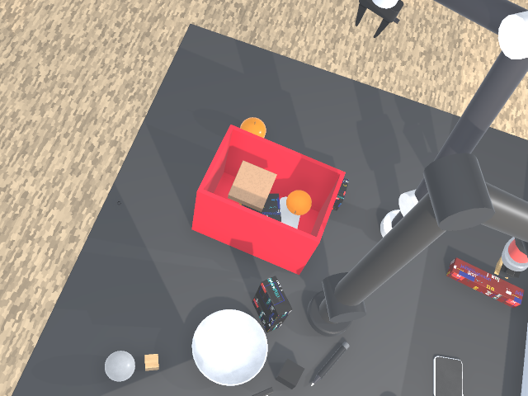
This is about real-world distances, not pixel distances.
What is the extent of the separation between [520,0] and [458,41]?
19.72 inches

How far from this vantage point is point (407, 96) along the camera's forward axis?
2817 mm

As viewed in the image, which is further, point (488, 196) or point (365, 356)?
point (365, 356)

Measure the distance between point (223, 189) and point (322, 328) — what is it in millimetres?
451

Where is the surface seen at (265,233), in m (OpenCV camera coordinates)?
(0.003, 0.084, 1.471)

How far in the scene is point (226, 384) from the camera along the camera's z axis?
1417 millimetres

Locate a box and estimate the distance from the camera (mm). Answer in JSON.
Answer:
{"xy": [485, 283], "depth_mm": 1632}

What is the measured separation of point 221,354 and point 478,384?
64.1cm

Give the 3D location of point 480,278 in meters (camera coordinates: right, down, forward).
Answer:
(0.567, 0.211, 1.636)

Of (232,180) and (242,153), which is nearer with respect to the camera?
(242,153)

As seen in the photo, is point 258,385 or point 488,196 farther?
point 258,385

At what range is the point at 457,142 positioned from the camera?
4.268 feet

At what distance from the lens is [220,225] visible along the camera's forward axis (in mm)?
1524

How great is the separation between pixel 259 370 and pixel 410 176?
717 mm

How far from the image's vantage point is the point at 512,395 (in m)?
1.549

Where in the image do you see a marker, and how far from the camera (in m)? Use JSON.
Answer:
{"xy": [331, 362], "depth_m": 1.497}

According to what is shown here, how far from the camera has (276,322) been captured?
144.9 cm

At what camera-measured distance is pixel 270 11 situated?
290.8 centimetres

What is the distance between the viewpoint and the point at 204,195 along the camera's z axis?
1.418 meters
